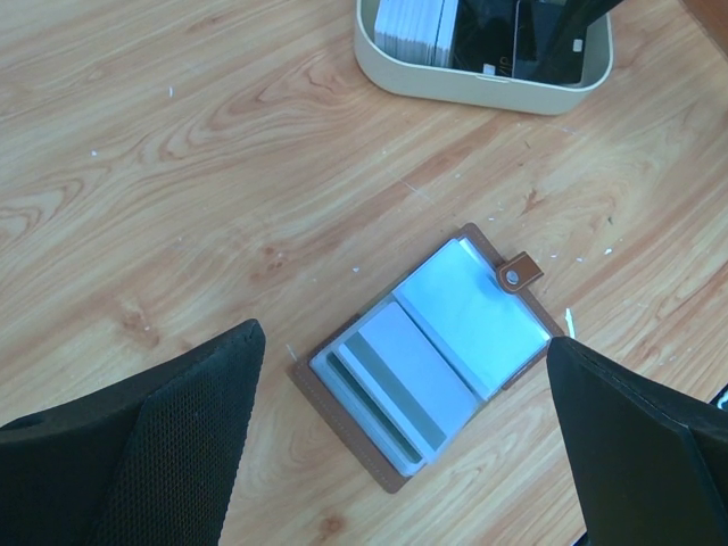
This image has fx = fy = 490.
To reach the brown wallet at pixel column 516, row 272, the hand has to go right.
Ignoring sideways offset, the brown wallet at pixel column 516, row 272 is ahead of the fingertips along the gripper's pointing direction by 5.2 in.
